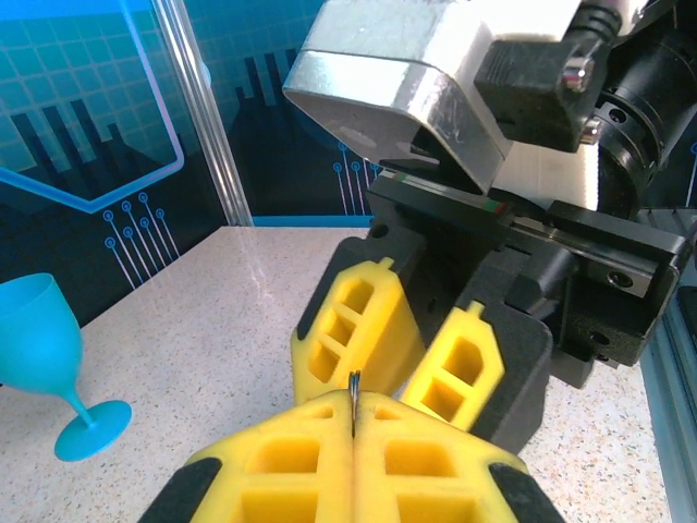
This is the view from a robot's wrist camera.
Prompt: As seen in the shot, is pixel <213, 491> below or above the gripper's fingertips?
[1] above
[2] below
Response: 2

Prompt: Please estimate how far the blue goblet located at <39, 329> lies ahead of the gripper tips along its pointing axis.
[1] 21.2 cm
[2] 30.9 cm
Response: 1

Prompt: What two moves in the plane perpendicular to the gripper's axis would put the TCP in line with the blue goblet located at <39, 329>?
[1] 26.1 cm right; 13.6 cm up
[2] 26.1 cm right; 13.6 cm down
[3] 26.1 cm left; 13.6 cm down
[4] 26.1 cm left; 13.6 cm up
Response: 3

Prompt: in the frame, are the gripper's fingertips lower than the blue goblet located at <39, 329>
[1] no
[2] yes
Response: 2

